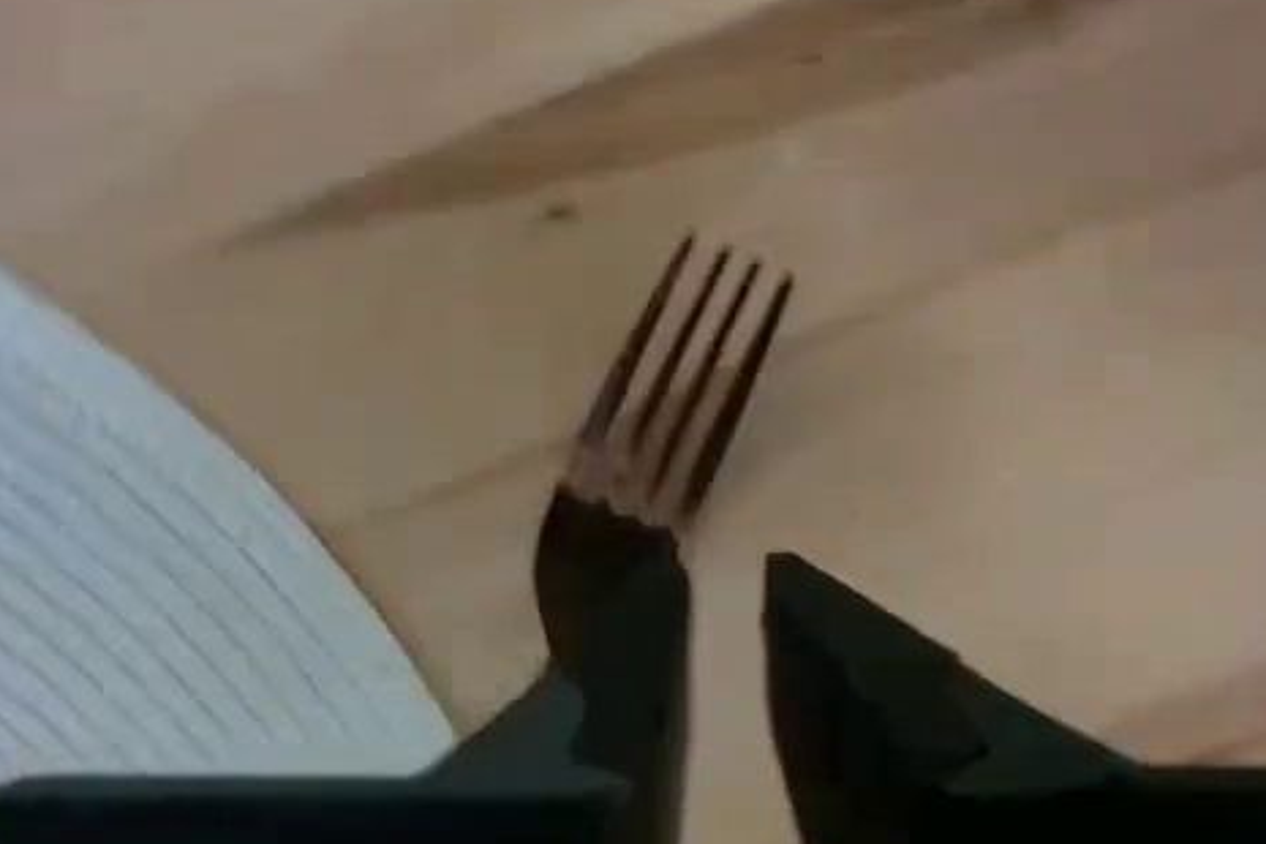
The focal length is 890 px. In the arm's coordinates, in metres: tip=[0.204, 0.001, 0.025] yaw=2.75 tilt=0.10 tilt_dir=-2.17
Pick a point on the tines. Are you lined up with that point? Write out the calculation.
Tines: pixel (684, 368)
Spot straight below the gripper: (730, 506)
Gap right in the picture ≈ -0.007 m
Gap up in the picture ≈ 0.022 m
Picture right, in the arm's axes = (cos(yaw), sin(yaw)) = (cos(2.75), sin(2.75)) = (-0.924, 0.382)
Picture up, in the arm's axes = (-sin(yaw), cos(yaw)) = (-0.382, -0.924)
Move = gap right · picture right + gap up · picture up = -0.007 · (-0.924, 0.382) + 0.022 · (-0.382, -0.924) = (-0.002, -0.023) m
Goal = tip + move = (0.204, 0.001) + (-0.002, -0.023) = (0.202, -0.022) m
Distance to move = √((-0.002)² + (-0.023)²) = 0.023 m
Lined up (within 0.02 m)? 0.023 ≥ 0.02, so no
